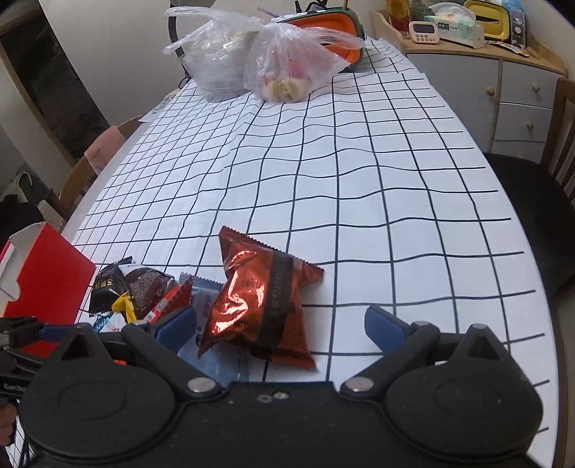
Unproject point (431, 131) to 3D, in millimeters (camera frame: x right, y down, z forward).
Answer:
(192, -147, 284)

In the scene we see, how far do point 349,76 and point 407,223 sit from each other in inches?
15.53

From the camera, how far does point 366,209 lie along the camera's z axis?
0.240 meters

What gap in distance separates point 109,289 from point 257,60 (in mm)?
454

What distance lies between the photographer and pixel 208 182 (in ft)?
1.139

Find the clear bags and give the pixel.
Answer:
(273,58)

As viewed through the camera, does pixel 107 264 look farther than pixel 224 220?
Yes

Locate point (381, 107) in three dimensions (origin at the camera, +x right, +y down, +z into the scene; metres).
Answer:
(0.150, -0.208, 0.348)

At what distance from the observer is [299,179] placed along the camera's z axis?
0.962ft

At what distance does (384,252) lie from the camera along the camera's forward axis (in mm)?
209

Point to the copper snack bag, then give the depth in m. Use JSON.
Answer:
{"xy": [259, 302], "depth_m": 0.156}

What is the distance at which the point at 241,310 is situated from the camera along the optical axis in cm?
15.1

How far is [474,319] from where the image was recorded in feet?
0.495

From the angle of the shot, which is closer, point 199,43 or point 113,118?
point 199,43

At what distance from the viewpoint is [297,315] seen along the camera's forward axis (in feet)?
0.537

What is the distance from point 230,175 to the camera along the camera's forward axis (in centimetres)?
33.6

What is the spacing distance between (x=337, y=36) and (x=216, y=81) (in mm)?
301

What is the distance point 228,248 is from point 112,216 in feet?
1.102

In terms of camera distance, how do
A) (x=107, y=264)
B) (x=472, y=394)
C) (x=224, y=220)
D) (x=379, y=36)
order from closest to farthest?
(x=472, y=394)
(x=224, y=220)
(x=107, y=264)
(x=379, y=36)
